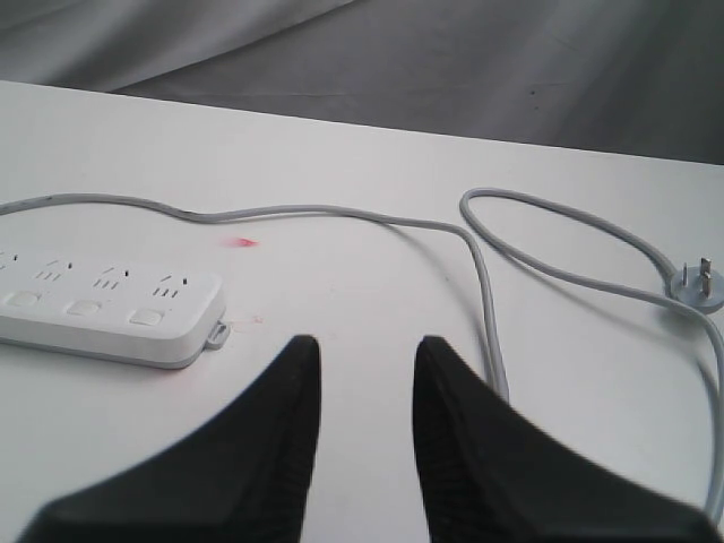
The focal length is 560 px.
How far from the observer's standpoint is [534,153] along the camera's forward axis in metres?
0.649

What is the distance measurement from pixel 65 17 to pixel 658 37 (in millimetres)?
1217

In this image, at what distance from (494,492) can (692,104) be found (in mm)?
1329

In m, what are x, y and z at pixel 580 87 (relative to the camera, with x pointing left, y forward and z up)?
(-0.461, 1.170, 0.332)

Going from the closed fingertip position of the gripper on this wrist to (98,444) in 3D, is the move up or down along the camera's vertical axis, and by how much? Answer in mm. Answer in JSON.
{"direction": "down", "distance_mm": 74}

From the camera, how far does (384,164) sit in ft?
1.994

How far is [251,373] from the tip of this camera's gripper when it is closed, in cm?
25.0

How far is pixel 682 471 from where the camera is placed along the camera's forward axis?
31.2 cm

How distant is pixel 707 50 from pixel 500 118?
40.5 centimetres

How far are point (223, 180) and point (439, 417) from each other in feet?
1.657

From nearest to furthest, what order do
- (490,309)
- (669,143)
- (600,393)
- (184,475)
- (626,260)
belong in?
1. (184,475)
2. (600,393)
3. (490,309)
4. (626,260)
5. (669,143)

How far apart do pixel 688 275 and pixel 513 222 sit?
0.150 metres

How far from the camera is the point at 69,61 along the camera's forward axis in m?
1.257

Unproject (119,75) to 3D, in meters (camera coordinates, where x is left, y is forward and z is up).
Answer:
(0.540, 1.265, 0.387)

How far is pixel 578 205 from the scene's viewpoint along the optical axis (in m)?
0.550

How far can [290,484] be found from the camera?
8.1 cm

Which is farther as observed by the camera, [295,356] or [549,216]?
[549,216]

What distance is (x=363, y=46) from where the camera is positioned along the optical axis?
116.7 centimetres

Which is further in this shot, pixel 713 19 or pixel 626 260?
pixel 713 19

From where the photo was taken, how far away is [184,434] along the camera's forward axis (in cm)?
31.5

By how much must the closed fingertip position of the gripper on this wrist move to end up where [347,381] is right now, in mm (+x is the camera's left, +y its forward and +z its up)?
(9, 233, -51)

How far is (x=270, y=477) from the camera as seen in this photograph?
0.210 ft

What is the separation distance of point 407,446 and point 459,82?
100.6 centimetres

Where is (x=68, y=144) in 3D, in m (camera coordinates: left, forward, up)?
(0.319, 0.616, 0.113)

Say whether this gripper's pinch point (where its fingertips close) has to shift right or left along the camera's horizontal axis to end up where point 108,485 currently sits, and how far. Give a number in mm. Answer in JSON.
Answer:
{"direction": "left", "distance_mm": 29}

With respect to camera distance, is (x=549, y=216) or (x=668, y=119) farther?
(x=668, y=119)

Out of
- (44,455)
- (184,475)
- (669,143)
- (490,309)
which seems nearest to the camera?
(184,475)
